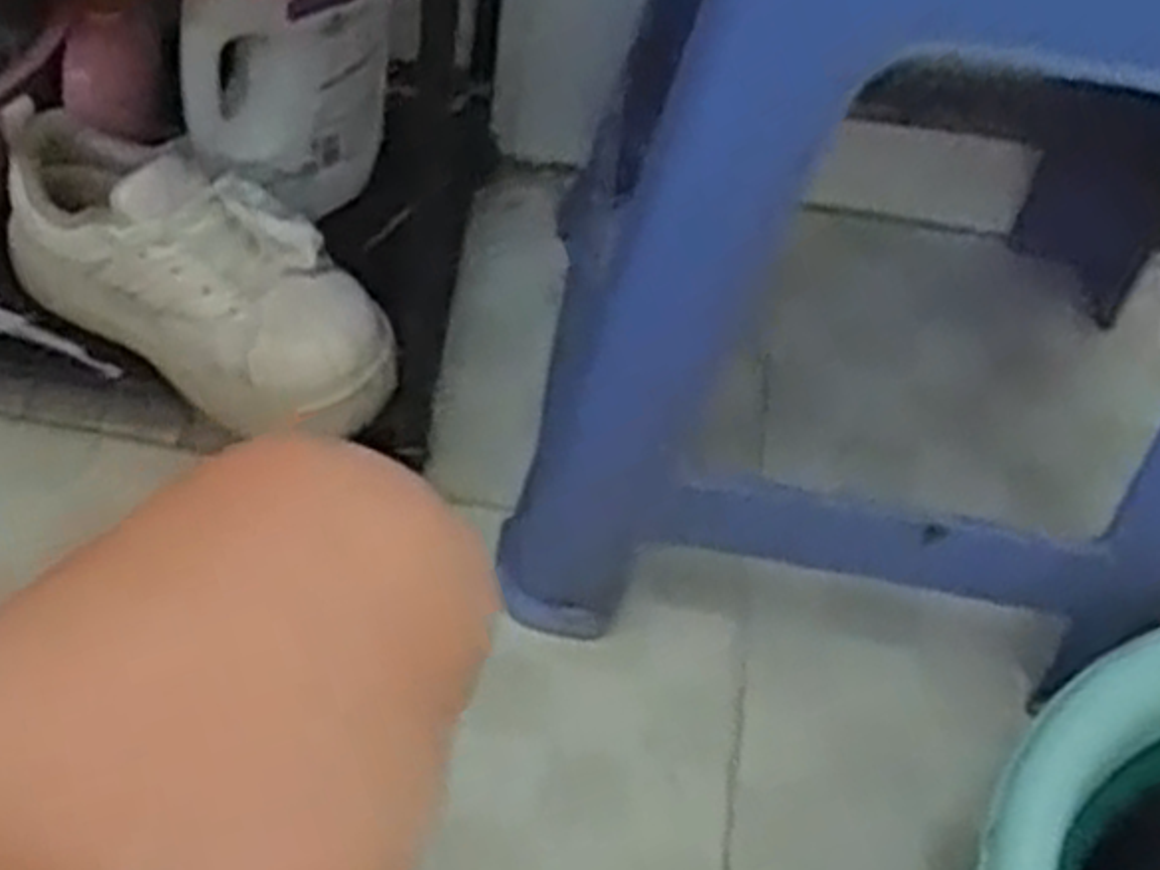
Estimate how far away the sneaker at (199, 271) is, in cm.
84.7
